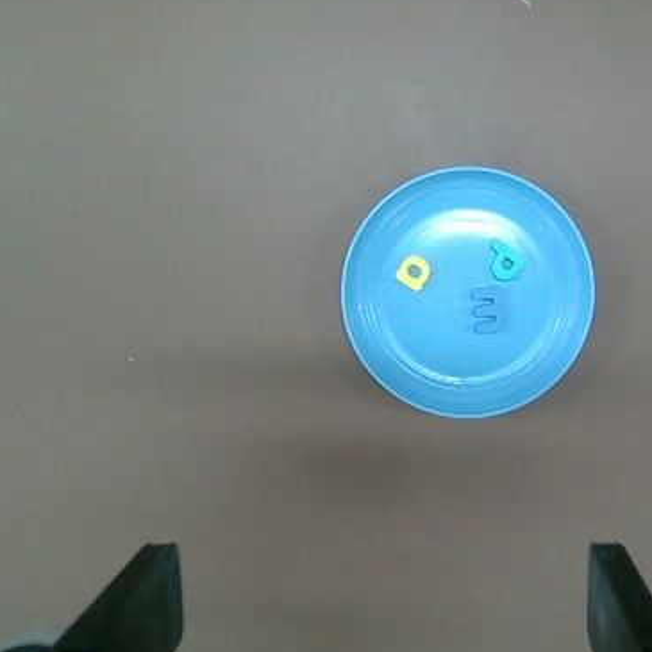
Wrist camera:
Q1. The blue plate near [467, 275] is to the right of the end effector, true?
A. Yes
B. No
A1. A

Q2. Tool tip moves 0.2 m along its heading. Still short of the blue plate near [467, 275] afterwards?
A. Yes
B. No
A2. A

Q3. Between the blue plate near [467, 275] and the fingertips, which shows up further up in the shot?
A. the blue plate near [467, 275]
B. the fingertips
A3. A

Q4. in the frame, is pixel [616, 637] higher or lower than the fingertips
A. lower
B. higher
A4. A

